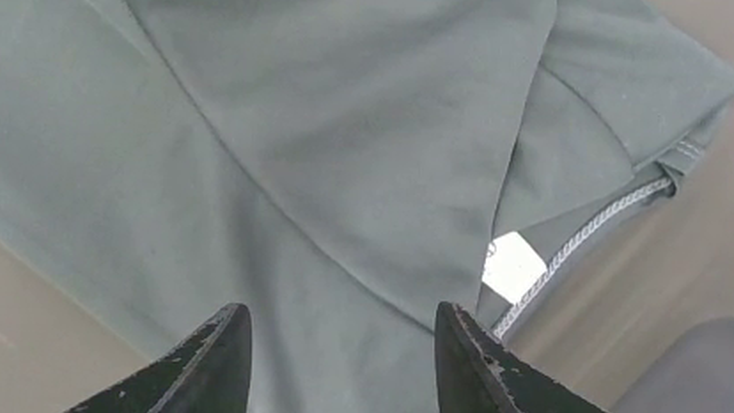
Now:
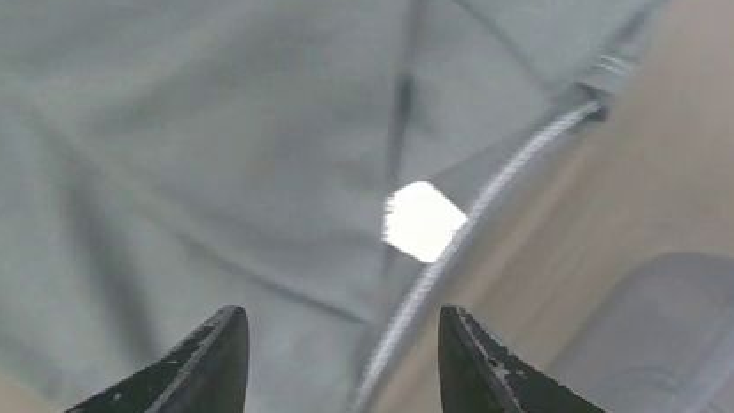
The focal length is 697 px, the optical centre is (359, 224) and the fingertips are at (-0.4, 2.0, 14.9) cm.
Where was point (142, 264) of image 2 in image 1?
[283, 273]
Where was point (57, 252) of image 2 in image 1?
[214, 254]
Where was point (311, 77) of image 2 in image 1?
[441, 132]
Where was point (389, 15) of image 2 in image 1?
[511, 88]
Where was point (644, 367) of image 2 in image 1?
out of view
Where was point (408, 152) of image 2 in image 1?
[509, 205]
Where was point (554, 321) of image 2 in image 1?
[614, 370]
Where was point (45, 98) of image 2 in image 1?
[231, 125]
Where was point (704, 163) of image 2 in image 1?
out of view
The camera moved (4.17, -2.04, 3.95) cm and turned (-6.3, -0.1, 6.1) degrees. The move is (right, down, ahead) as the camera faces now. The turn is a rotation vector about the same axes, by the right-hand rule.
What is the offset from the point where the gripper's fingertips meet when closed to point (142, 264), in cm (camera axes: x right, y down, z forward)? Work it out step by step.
In image 1: (283, 273)
Lens distortion: small
Without the rotation = (283, 273) rotated by (6.3, 0.1, -6.1) degrees = (286, 204)
Disparity in x = 286 − 142 = 144 px
Pixels from centre = 286 − 359 = -73 px
Depth = (focal length × move right − pixels from centre × move ahead) / disparity = (697 × 4.17 − (-73) × 3.95) / 144 = (2906.49 − (-288.35)) / 144 = 3194.84 / 144 = 22.2 cm
Right of the camera = (x − centre x) × depth / focal length = (142 − 359) × 22.2 / 697 = -6.9 cm
Down from the camera = (y − centre y) × depth / focal length = (264 − 224) × 22.2 / 697 = 1.3 cm
From the fingertips = (right, down, depth) − fingertips = (-6.9, 1.3, 22.2) − (-0.4, 2.0, 14.9) = (-6.5, -0.7, 7.3) cm
Would closing now pinch that exact spot? no
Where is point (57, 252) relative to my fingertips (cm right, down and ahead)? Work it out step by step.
In image 1: (214, 254)
Lens distortion: small
Without the rotation = (214, 254) rotated by (6.3, 0.1, -6.1) degrees = (215, 193)
Disparity in x = 215 − 57 = 158 px
Pixels from centre = 215 − 359 = -144 px
Depth = (focal length × move right − pixels from centre × move ahead) / disparity = (697 × 4.17 − (-144) × 3.95) / 158 = (2906.49 − (-568.8)) / 158 = 3475.29 / 158 = 22.0 cm
Right of the camera = (x − centre x) × depth / focal length = (57 − 359) × 22.0 / 697 = -9.5 cm
Down from the camera = (y − centre y) × depth / focal length = (252 − 224) × 22.0 / 697 = 0.9 cm
From the fingertips = (right, down, depth) − fingertips = (-9.5, 0.9, 22.0) − (-0.4, 2.0, 14.9) = (-9.1, -1.1, 7.1) cm
Would closing now pinch that exact spot? no
